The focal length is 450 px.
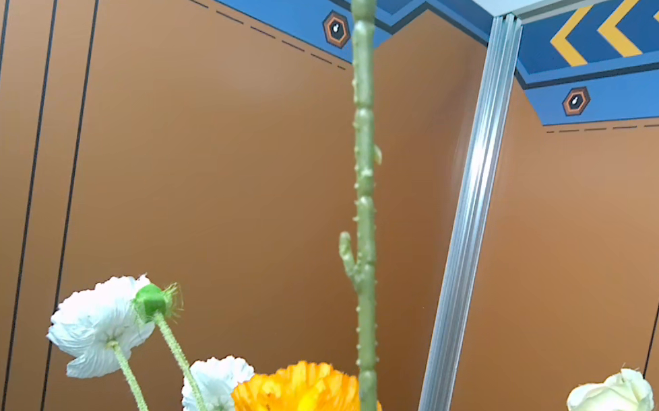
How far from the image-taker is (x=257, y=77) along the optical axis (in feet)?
2.107

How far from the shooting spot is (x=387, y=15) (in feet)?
2.418

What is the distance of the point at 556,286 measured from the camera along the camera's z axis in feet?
2.248

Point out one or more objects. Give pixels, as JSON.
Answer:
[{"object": "white rose stem", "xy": [362, 224]}]

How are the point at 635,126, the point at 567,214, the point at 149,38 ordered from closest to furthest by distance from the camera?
the point at 149,38
the point at 635,126
the point at 567,214

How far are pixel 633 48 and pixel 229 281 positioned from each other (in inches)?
26.34

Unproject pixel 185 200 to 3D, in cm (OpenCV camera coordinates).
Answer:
(-17.9, -0.2, 60.4)

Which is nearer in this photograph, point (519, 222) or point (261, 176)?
point (261, 176)

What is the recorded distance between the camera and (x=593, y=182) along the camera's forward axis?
2.199 feet

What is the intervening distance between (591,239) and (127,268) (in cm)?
64.8

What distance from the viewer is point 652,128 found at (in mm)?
613

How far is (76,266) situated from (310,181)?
31.2cm

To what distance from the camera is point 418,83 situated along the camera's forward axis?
777 millimetres

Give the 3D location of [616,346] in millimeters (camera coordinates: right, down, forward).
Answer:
(409, 187, 590)

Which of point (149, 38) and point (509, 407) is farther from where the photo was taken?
point (509, 407)

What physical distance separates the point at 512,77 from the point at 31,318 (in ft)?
2.666

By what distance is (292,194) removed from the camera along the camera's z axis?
0.676 meters

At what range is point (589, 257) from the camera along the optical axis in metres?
0.650
